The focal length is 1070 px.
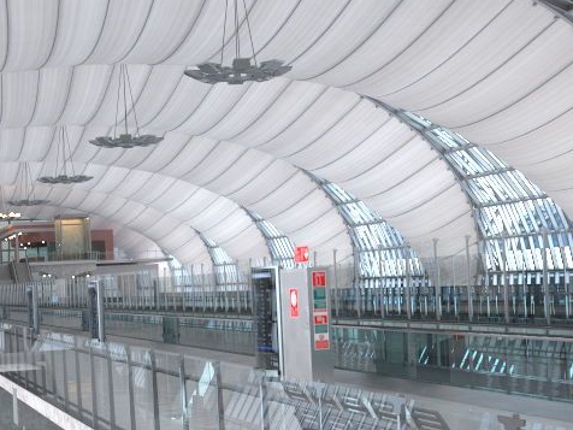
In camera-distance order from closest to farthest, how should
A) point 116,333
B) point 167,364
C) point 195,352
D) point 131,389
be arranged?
1. point 167,364
2. point 131,389
3. point 195,352
4. point 116,333

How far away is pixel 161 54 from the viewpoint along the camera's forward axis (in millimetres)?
47868

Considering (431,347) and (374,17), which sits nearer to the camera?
(431,347)

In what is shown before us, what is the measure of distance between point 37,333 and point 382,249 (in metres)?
6.35

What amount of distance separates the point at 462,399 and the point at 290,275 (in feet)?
11.0

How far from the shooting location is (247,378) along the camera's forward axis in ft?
23.9

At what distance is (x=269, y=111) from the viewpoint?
64819 mm

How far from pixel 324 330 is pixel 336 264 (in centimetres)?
580

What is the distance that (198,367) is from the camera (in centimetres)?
837

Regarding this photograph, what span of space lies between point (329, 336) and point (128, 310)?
21.8 m

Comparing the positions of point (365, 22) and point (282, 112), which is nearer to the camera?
point (365, 22)

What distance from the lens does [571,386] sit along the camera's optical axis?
11.7 m

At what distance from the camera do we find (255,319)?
17082 mm

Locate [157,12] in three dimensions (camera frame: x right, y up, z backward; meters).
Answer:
(-5.26, 8.17, -43.43)

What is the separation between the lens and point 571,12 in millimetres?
46074

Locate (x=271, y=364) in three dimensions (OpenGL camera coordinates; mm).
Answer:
(-238, -2337, -16647)

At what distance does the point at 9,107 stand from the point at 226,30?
64.4ft

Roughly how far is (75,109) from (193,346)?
4005 cm

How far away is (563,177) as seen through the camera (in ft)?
179

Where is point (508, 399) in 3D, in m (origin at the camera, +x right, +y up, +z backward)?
(2.58, -2.16, -12.61)

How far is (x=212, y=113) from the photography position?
6487 cm

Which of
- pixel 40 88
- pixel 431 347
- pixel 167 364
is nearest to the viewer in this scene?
pixel 167 364
